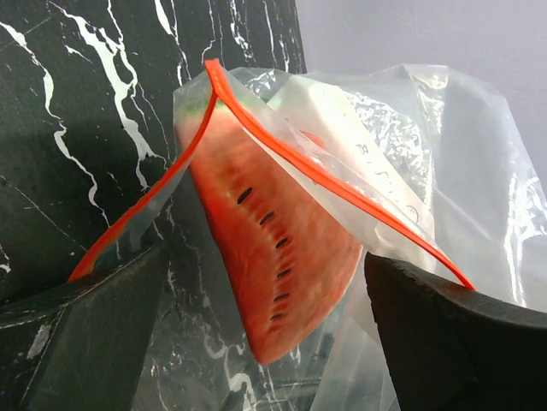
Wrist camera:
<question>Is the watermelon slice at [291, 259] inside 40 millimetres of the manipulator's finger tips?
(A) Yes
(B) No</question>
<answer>A</answer>
